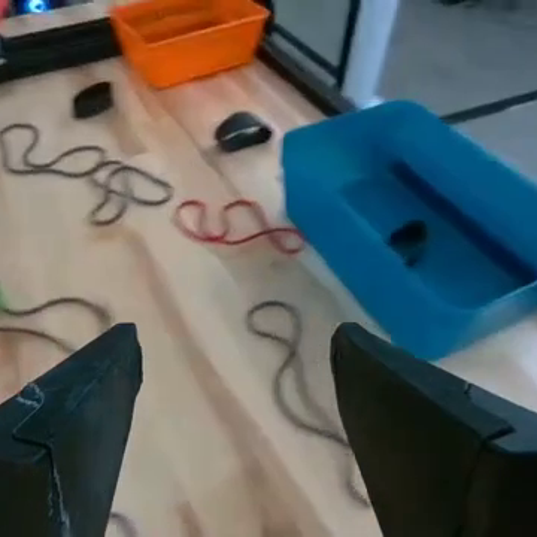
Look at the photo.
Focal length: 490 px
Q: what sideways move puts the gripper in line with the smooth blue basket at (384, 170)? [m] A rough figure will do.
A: From here, 0.15 m right.
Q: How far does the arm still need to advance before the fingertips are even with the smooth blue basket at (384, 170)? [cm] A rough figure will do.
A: About 33 cm along the axis.
